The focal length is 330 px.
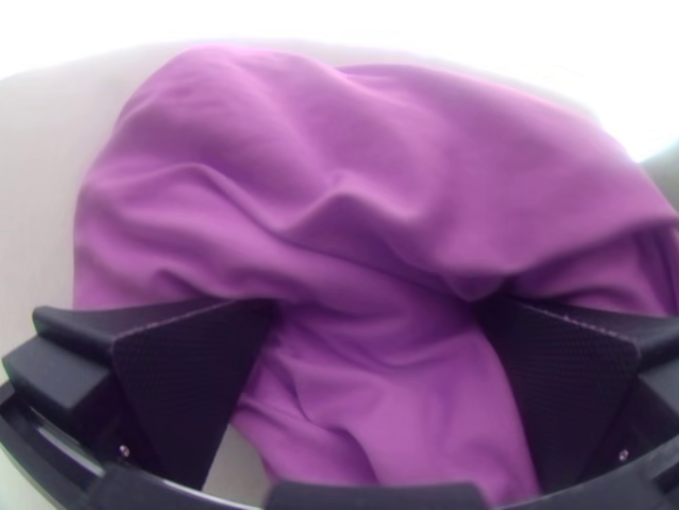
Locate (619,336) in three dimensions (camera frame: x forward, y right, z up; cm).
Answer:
(4.0, 4.8, -1.7)

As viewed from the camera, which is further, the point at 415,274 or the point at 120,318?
the point at 415,274

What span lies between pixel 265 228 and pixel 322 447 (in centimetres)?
6.8

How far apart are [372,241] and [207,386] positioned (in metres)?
0.06

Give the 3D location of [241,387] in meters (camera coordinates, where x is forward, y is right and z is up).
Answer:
(0.089, -0.030, -0.040)

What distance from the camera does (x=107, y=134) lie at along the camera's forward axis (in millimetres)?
132

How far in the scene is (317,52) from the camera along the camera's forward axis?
0.440 feet

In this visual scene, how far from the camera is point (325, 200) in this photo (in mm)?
76

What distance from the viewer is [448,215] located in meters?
0.07

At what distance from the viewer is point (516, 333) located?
0.08 metres

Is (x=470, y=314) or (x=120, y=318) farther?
(x=470, y=314)

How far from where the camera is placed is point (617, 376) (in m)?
0.04

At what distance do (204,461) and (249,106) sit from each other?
0.322 ft

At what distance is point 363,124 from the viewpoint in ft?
0.27

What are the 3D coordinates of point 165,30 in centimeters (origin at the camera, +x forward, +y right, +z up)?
(14.4, -11.5, 13.2)

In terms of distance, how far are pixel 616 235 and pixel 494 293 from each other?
0.04 meters

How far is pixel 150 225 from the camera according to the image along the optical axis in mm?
83

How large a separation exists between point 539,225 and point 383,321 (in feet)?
0.16

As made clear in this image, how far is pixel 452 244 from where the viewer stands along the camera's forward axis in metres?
0.07

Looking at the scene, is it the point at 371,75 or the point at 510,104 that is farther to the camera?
the point at 371,75

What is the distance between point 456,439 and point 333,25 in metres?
0.19
